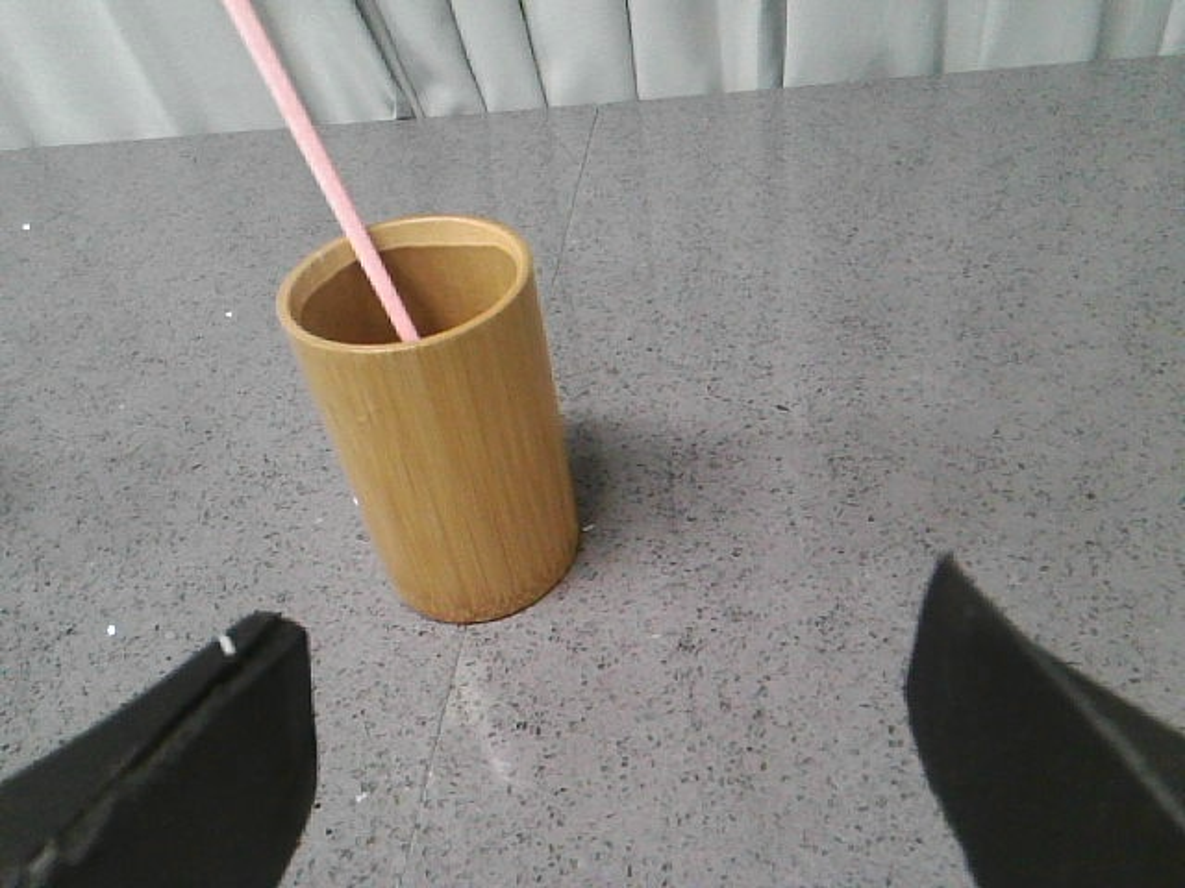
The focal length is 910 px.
- Before I do anything, I need to know how wide the bamboo holder is. Measure in centimetres.
= 7.6
- Roughly how long would you say the bamboo holder is (centimetres)?
= 14.9
- How far does the camera sit from the bamboo holder (centimetres)?
= 28.3
